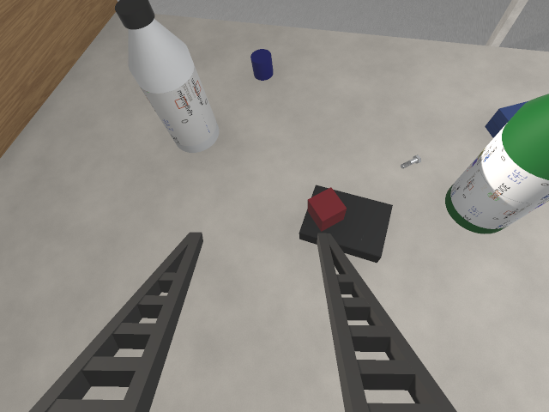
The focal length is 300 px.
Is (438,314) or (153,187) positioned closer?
(438,314)

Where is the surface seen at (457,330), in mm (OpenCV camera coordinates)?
(174, 118, 284)

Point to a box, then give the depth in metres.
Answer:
(354, 227), 0.315 metres

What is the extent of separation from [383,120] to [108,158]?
378 mm

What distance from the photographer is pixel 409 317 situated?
293 millimetres

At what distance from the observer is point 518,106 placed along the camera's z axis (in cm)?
35.1

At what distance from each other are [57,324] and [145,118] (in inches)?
11.28

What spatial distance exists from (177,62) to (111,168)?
0.191 meters

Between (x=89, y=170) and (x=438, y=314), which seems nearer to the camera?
(x=438, y=314)

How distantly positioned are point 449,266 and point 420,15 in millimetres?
1949

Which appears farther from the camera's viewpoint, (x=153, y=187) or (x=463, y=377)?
(x=153, y=187)

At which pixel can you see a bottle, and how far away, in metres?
(505, 174), 0.245 metres

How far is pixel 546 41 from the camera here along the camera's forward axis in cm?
154.6

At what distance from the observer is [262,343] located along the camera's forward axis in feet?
0.968

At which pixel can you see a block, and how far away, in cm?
(326, 209), 29.7 cm

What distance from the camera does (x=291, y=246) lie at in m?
0.335

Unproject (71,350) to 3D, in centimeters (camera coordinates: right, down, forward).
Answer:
(-21.0, 14.9, 30.9)

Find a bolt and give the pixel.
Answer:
[412,161]

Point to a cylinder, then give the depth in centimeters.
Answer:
[262,64], 42.8 centimeters

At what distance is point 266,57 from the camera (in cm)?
42.9

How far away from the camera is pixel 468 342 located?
27.9cm

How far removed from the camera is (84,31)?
517 millimetres
